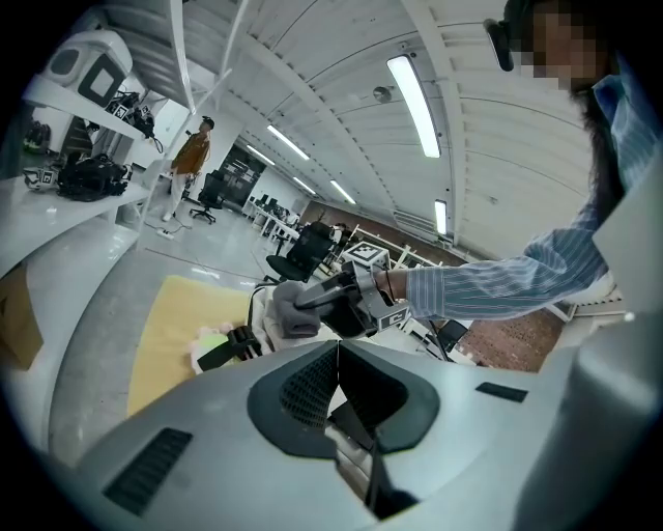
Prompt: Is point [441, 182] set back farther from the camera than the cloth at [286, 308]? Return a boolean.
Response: True

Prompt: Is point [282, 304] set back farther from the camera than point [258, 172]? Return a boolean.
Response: False

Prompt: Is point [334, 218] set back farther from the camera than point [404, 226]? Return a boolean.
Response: True

